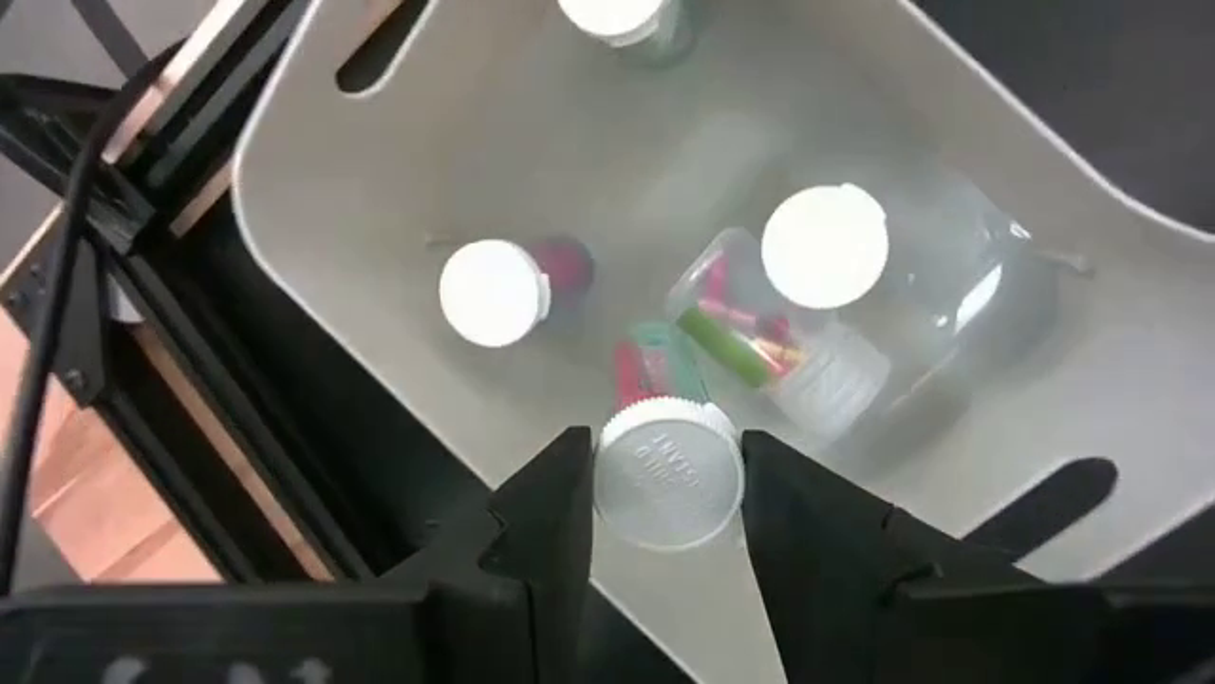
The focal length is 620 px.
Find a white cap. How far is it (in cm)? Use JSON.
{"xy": [824, 249], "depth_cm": 14.0}
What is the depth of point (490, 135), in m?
0.210
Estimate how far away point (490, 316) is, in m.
0.161
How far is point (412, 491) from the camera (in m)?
0.265
